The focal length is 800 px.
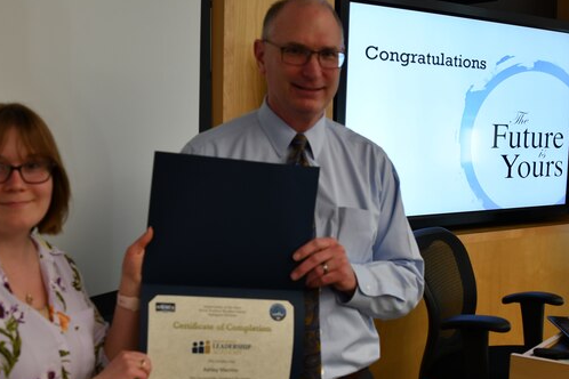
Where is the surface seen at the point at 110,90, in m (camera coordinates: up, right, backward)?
(0.23, -0.41, -1.88)

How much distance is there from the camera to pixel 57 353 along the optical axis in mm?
1343

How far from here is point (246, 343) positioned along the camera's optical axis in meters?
1.50

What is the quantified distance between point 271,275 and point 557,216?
3.19 metres

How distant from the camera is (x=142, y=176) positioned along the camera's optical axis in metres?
2.01

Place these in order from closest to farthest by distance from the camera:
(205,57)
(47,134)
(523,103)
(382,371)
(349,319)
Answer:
1. (47,134)
2. (349,319)
3. (205,57)
4. (382,371)
5. (523,103)

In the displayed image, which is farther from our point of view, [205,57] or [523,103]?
[523,103]

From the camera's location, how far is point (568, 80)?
421cm

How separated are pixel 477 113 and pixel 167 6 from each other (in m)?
2.09

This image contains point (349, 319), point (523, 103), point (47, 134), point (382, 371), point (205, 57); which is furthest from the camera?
point (523, 103)

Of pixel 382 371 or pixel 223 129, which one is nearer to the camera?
pixel 223 129

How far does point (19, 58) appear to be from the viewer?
160cm

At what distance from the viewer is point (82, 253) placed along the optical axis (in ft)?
5.86

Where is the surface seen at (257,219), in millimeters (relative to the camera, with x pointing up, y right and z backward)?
(-57, -51, -1517)

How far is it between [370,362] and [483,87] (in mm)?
2246

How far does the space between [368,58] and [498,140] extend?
975 millimetres

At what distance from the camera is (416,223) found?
3.54 metres

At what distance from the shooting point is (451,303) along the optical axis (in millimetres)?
3157

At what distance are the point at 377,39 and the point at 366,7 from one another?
14 centimetres

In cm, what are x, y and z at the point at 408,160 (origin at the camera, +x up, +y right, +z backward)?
(13, 54, -351)

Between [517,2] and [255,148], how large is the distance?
9.87 ft

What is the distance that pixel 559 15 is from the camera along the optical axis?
452 centimetres

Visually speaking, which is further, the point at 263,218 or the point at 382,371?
the point at 382,371
